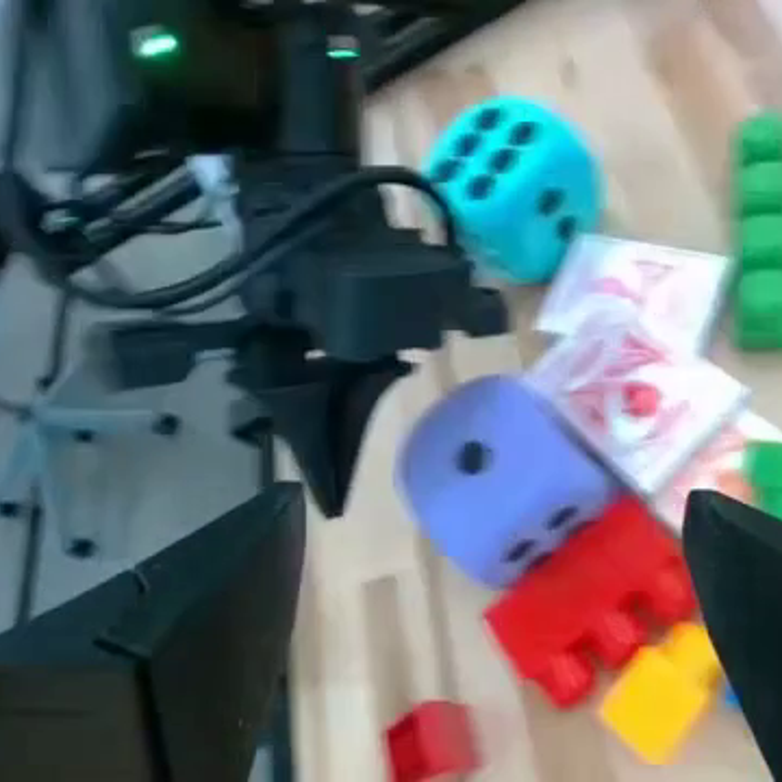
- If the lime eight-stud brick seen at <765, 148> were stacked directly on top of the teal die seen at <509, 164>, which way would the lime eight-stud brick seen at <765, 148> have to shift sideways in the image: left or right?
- left
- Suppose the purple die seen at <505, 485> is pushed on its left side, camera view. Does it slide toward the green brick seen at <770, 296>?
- yes
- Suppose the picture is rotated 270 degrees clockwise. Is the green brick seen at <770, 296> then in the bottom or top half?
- top
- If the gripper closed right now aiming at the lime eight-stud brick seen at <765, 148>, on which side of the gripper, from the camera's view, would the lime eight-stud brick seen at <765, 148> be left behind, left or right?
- right
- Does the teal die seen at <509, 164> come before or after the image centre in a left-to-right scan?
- after
